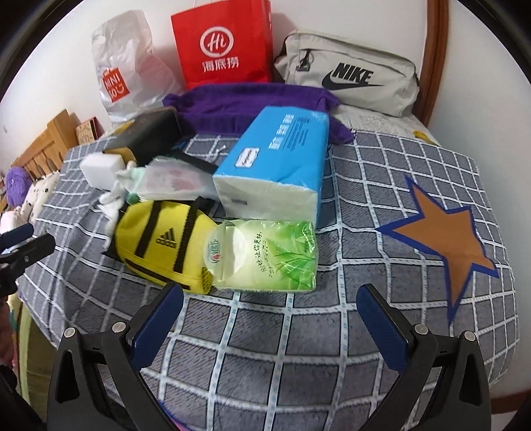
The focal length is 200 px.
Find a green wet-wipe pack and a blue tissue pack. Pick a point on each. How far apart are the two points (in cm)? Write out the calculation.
Green wet-wipe pack: pixel (248, 255), depth ≈ 14.8 cm
Blue tissue pack: pixel (269, 177), depth ≈ 15.2 cm
Difference in the image plane ≈ 6.0 cm
Depth difference = 15.2 − 14.8 = 0.4 cm
Total distance = √(difference in the image plane² + depth difference²) = √(6.0² + 0.4²) = 6.0 cm
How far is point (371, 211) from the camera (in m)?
0.196
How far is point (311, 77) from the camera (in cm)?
36.1
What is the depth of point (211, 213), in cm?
20.4
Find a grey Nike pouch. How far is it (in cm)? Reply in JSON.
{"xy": [375, 80], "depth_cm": 32.6}
